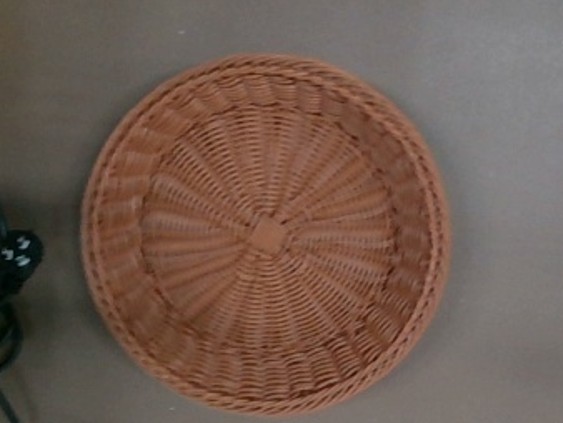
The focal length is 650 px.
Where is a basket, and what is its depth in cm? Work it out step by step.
Pixel: (267, 223)
Opposite edges: (82, 235), (448, 235)
Size in the image = 448 - 82 = 366 px
Real size ≈ 29.2 cm
Distance = focal length · real size / size in the image = 650 · 29.2 / 366 = 51.9 cm
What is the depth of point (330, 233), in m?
0.548
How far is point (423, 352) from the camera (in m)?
0.585
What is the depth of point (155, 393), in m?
0.596
